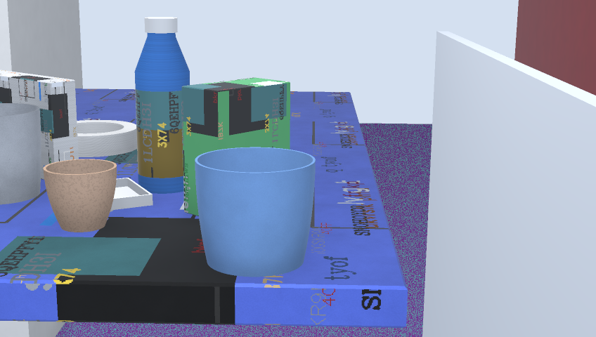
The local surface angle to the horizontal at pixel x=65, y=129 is 90°.
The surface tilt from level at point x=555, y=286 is 90°.
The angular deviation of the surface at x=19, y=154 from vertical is 3°.
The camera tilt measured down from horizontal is 13°.
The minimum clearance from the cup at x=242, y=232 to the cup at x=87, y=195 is 0.09 metres.
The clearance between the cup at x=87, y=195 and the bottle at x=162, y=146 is 0.09 metres.
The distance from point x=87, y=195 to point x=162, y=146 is 0.14 metres.
